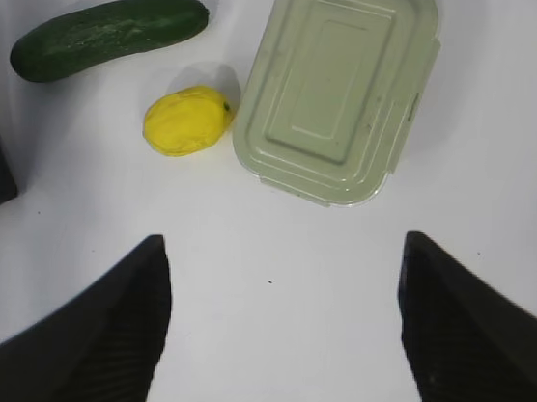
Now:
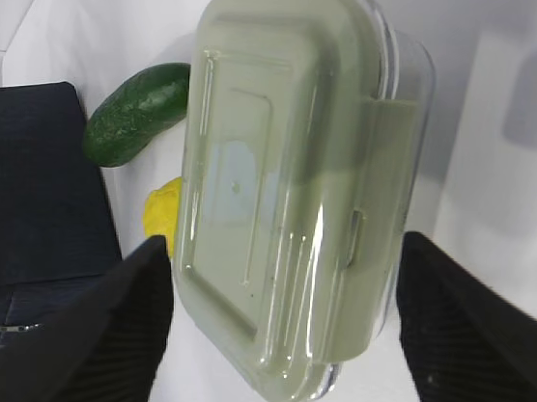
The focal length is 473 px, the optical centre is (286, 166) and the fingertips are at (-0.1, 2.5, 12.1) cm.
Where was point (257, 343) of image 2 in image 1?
[347, 165]
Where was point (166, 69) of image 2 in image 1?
[177, 0]
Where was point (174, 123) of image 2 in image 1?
[160, 47]
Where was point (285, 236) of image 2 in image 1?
[385, 101]
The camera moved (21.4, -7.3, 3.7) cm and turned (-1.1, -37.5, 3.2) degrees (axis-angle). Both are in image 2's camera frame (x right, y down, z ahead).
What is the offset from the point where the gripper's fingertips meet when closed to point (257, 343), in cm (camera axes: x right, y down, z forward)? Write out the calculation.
Same point in image 1: (347, 165)
Lens distortion: small
With the camera's turn undone = (347, 165) rotated by (1.1, 37.5, -3.2) degrees = (756, 137)
Shift in x = 756 - 257 = 499 px
Pixels from centre = 756 - 286 = 470 px
Depth = (focal length * move right - pixels from centre * move ahead) / shift = (473 * 21.4 - 470 * 3.7) / 499 = (10122.2 - 1739) / 499 = 8383.2 / 499 = 16.8 cm
Right of the camera = (x - centre x) * depth / focal length = (257 - 286) * 16.8 / 473 = -1.0 cm
Down from the camera = (y - centre y) * depth / focal length = (343 - 166) * 16.8 / 473 = 6.3 cm
From the fingertips = (right, down, depth) - fingertips = (-1.0, 6.3, 16.8) - (-0.1, 2.5, 12.1) = (-0.9, 3.8, 4.7) cm
If I closed now, would that point be between the fingertips? no
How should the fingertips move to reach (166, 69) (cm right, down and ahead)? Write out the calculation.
Same point in image 1: (177, 0)
Lens distortion: small
With the camera's turn undone = (177, 0) rotated by (1.1, 37.5, -3.2) degrees = (491, -24)
Shift in x = 491 - 166 = 325 px
Pixels from centre = 491 - 286 = 205 px
Depth = (focal length * move right - pixels from centre * move ahead) / shift = (473 * 21.4 - 205 * 3.7) / 325 = (10122.2 - 758.5) / 325 = 9363.7 / 325 = 28.8 cm
Right of the camera = (x - centre x) * depth / focal length = (166 - 286) * 28.8 / 473 = -7.3 cm
Down from the camera = (y - centre y) * depth / focal length = (69 - 166) * 28.8 / 473 = -5.9 cm
From the fingertips = (right, down, depth) - fingertips = (-7.3, -5.9, 28.8) - (-0.1, 2.5, 12.1) = (-7.2, -8.4, 16.7) cm
If I closed now, would that point be between the fingertips? no
